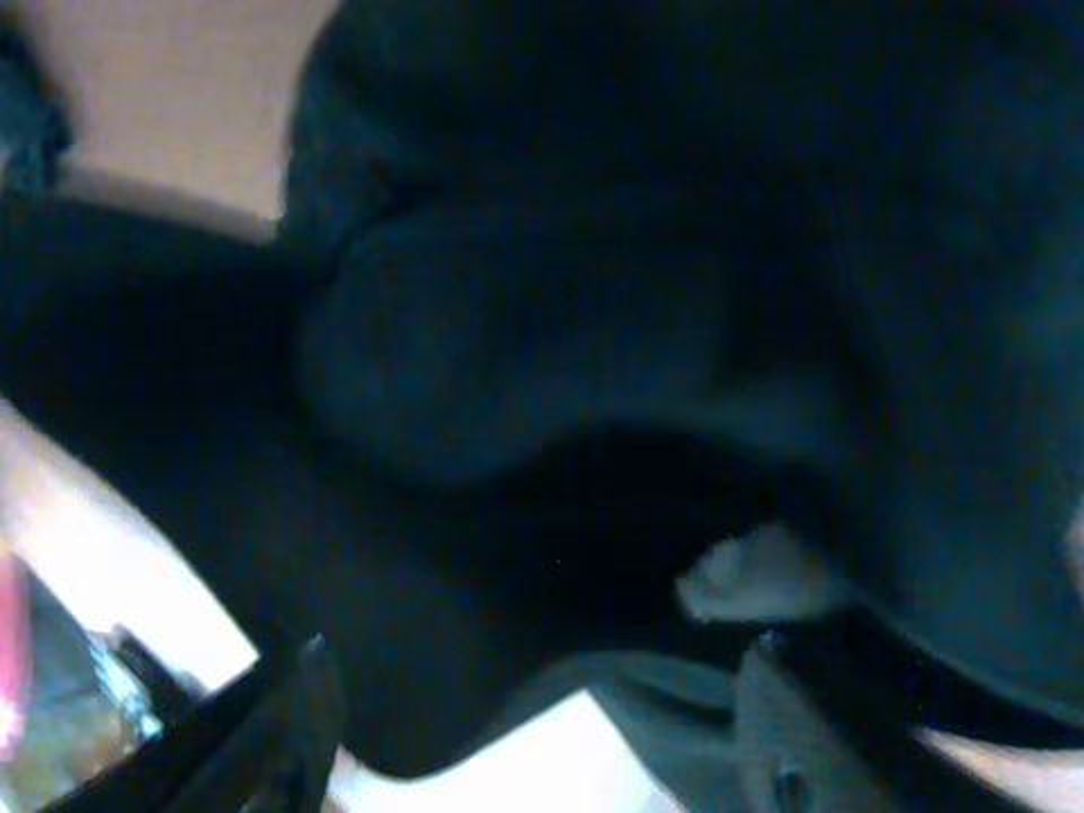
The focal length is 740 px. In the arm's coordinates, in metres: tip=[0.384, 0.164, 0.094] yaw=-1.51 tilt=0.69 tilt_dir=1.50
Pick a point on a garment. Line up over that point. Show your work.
Garment: pixel (730, 269)
Spot straight below the gripper: (787, 464)
Error right in the image ≈ -0.017 m
Error up in the image ≈ 0.039 m
Image right, in the arm's axes = (cos(yaw), sin(yaw)) = (cos(-1.51), sin(-1.51)) = (0.061, -0.998)
Image up, in the arm's axes = (-sin(yaw), cos(yaw)) = (0.998, 0.061)
Move = error right · image right + error up · image up = -0.017 · (0.061, -0.998) + 0.039 · (0.998, 0.061) = (0.038, 0.019) m
Target = tip + move = (0.384, 0.164) + (0.038, 0.019) = (0.422, 0.183) m
Distance to move = √(0.038² + 0.019²) = 0.042 m
Lined up already (within 0.02 m)? 0.042 ≥ 0.02, so no
